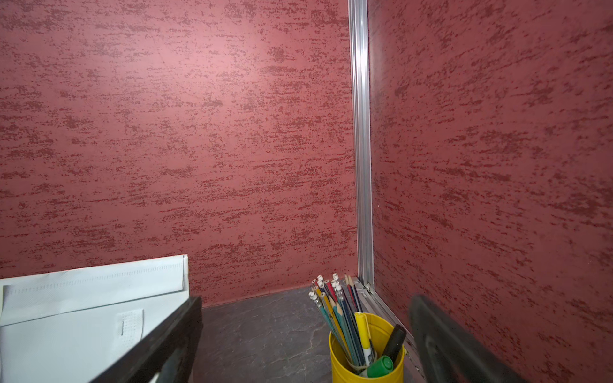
the move, not forward, that aims the claw at the yellow cup? Use a full sentence.
Relative to where the gripper currently aims, the yellow cup lies 11.2 centimetres right and 21.9 centimetres down.
Determine the axial distance between the fingertips and the yellow cup. Use a full sentence.
The forward distance from the fingertips along the approach axis to the yellow cup is 13.0 centimetres.
